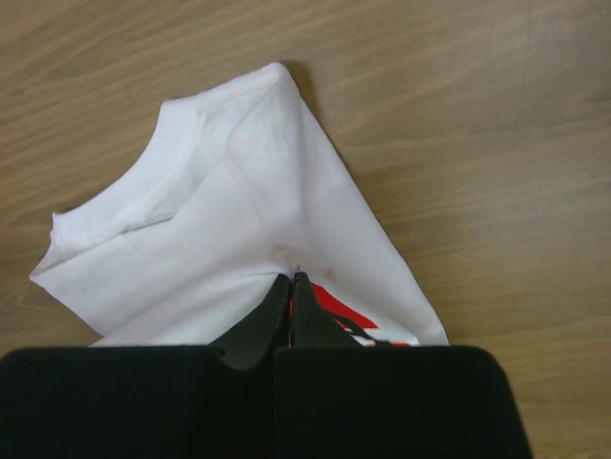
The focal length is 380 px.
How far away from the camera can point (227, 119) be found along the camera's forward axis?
9.42 inches

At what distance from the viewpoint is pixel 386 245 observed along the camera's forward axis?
0.822 feet

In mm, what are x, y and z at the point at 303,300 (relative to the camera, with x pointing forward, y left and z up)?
(112, 2, -21)

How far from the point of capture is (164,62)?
238 mm

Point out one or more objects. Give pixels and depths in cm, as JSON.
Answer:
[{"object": "white cloth", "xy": [229, 220], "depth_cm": 26.9}]

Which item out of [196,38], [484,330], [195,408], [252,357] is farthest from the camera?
[484,330]

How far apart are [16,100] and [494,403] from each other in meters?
0.352

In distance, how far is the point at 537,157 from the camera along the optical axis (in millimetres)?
212

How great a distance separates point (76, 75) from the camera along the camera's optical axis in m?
0.254

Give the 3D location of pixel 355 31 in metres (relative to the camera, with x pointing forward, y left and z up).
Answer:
(0.207, -0.026, 0.111)

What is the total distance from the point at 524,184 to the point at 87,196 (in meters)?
0.311

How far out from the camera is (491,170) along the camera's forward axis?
0.723ft

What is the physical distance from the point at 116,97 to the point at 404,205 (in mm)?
207

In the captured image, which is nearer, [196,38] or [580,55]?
[580,55]

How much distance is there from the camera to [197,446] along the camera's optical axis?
0.119 feet

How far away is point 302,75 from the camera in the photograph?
0.730ft

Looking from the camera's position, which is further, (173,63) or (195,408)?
(173,63)

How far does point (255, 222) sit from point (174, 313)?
0.109m
